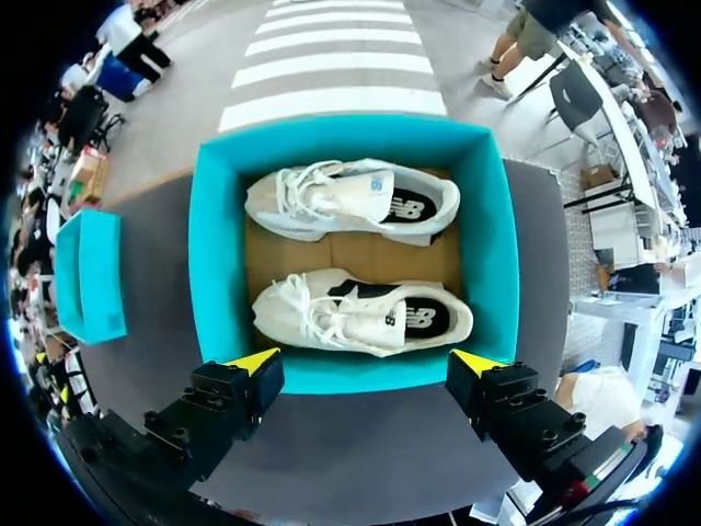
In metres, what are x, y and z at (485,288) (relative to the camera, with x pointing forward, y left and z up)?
(0.292, -0.167, -0.027)

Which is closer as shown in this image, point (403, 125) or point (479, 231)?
point (403, 125)

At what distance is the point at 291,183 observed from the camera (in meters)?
0.251

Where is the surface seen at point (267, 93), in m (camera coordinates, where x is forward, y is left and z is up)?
(1.101, 0.655, 1.172)

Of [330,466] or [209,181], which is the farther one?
[330,466]

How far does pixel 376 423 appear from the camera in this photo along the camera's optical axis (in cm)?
35.7

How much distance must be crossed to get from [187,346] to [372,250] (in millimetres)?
404

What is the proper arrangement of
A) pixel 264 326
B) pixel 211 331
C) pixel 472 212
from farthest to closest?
pixel 472 212 → pixel 264 326 → pixel 211 331

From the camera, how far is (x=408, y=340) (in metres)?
0.285

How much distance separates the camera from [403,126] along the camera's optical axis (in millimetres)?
232

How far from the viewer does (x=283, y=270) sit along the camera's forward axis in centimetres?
34.2

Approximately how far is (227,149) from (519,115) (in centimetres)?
201.3

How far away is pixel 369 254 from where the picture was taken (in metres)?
0.350

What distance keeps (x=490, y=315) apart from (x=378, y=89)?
149.6 centimetres

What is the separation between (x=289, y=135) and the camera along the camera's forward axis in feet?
0.758

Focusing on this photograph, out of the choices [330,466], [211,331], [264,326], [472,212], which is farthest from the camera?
[330,466]

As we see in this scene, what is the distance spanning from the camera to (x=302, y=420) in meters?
0.349

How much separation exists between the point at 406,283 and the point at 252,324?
257 mm

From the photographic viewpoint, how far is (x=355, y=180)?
0.817ft

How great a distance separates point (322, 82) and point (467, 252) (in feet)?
4.921

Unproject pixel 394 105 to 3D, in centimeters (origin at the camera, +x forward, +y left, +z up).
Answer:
(115.2, -17.7, 100.7)

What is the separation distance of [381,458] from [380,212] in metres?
0.467

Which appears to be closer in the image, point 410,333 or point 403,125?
point 403,125
